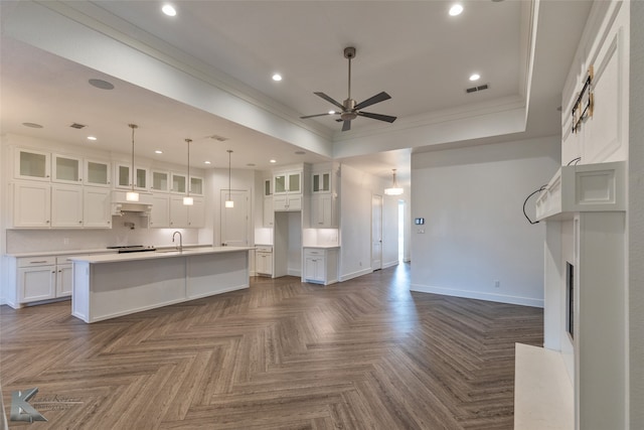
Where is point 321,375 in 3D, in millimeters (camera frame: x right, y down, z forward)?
(-5, 1549, 2795)

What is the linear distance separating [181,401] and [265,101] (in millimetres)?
4262

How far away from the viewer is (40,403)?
236cm

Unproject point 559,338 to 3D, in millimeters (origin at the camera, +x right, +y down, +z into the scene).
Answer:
(2307, 1200, 2799)

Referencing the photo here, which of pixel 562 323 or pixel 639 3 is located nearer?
pixel 639 3

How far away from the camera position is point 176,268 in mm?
5281

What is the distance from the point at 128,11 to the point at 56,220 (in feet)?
14.7

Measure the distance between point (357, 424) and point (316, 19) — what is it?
3743mm

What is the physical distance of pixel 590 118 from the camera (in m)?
2.08

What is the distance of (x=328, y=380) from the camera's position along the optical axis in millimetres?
2709

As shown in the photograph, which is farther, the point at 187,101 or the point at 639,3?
the point at 187,101

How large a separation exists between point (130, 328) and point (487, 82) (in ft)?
20.5

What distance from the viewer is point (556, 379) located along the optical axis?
233 centimetres

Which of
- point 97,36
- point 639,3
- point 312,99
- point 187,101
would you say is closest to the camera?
point 639,3

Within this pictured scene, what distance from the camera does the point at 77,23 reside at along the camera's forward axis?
2809 mm

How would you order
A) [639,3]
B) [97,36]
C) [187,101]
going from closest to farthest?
[639,3]
[97,36]
[187,101]

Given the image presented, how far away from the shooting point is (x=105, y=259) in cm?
418

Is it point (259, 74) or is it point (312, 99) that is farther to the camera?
point (312, 99)

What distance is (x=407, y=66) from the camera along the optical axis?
12.9 ft

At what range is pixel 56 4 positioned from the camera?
8.81ft

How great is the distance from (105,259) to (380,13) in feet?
15.7

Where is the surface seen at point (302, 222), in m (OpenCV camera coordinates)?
(-0.49, 0.17, 7.16)

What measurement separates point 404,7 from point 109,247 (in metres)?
7.05
